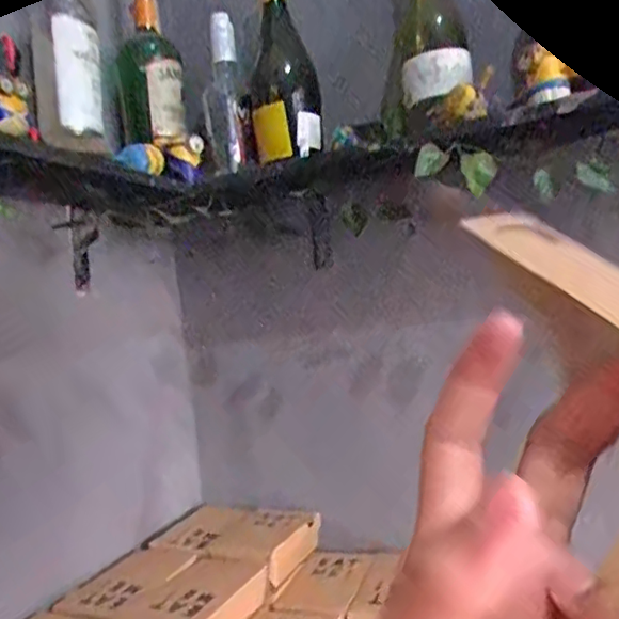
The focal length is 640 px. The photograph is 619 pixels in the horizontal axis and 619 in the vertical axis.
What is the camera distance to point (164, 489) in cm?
99.6

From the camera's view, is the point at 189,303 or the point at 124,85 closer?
the point at 124,85

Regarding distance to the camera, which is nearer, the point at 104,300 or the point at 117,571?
the point at 117,571

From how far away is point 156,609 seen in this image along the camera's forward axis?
0.663 meters

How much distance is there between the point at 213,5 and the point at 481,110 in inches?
14.40

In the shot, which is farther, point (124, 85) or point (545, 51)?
point (124, 85)

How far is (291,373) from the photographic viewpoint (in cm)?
94.4

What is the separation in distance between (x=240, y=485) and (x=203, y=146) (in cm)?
50.1

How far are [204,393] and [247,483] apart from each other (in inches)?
6.03

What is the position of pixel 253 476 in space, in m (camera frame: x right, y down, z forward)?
(-0.085, 0.254, 0.966)

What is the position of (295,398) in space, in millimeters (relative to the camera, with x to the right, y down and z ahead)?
(-22, 133, 950)

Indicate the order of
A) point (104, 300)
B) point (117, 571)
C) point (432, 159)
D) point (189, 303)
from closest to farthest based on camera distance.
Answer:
point (432, 159), point (117, 571), point (104, 300), point (189, 303)

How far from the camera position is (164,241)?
80.8 cm

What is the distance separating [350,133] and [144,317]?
370mm

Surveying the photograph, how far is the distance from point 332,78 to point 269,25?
0.337 feet

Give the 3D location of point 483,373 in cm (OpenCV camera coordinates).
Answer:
(4.9, 1.8, 17.8)

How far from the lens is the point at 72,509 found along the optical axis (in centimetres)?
95.0

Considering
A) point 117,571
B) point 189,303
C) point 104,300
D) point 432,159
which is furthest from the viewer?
point 189,303

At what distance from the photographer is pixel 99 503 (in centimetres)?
97.1

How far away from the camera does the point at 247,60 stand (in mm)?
806

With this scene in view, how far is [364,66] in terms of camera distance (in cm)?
81.9

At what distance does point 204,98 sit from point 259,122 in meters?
0.073

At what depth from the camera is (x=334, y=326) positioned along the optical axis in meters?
0.915
